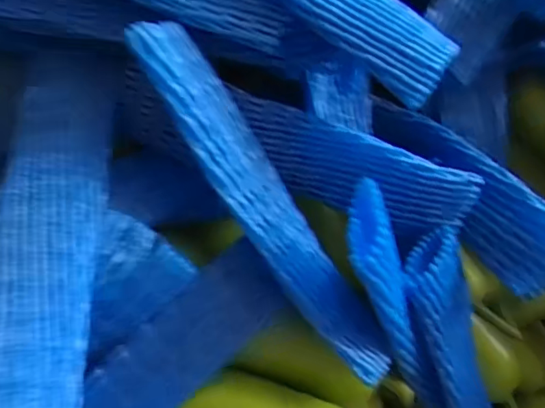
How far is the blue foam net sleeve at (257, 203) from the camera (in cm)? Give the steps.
Opposite edges: (145, 22), (378, 382)
Actual span: about 25.4 cm
Span in pixels = sqrt((378 - 145)^2 + (382 - 22)^2) = 429 px
Focal length: about 540 px
Depth = focal length * actual span / span in pixels = 540 * 25.4 / 429 = 32.0 cm
